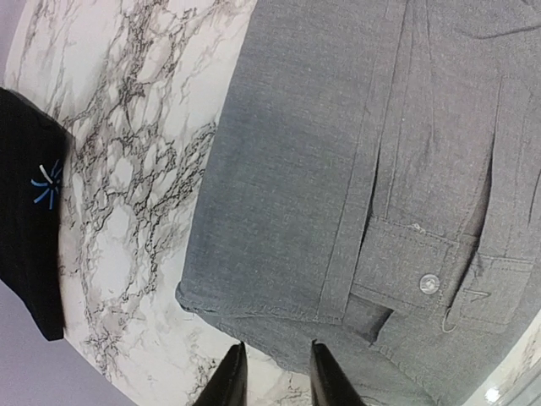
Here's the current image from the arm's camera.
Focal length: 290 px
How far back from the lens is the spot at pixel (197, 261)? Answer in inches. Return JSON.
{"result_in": 7.5}
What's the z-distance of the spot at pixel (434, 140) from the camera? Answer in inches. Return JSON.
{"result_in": 5.5}
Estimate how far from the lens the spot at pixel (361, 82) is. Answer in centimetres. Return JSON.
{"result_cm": 14.4}
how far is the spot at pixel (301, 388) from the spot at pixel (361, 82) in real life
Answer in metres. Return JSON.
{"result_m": 0.223}
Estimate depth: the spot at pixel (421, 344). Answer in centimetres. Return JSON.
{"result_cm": 16.3}
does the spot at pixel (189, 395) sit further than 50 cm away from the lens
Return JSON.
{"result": false}
